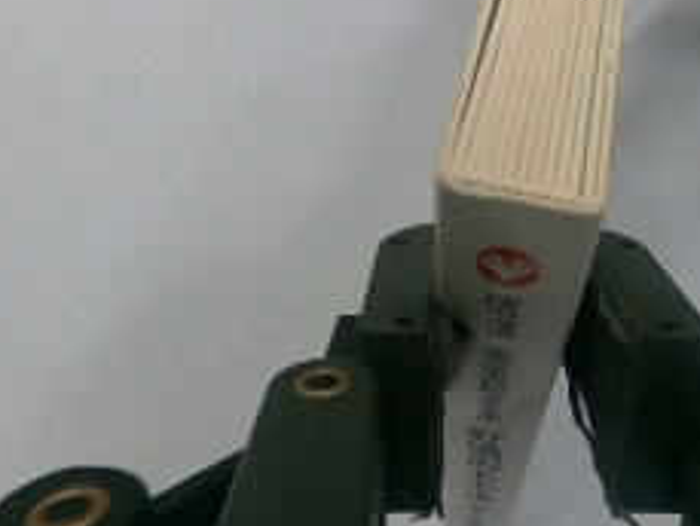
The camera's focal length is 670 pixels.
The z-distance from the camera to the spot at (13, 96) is 270 mm.
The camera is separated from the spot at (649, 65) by 256 mm.
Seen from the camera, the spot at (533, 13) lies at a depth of 83 mm.
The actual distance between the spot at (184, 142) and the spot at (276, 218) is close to 50 mm.
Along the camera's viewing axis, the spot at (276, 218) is 226 mm out.
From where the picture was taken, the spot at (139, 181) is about 240 mm away.
